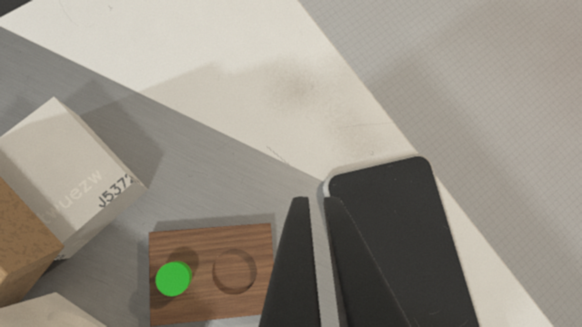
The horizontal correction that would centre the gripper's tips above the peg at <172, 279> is 7 cm.
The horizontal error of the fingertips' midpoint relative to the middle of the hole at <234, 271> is 4 cm.
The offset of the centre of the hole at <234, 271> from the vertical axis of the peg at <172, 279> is 3 cm.
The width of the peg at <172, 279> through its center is 2 cm.
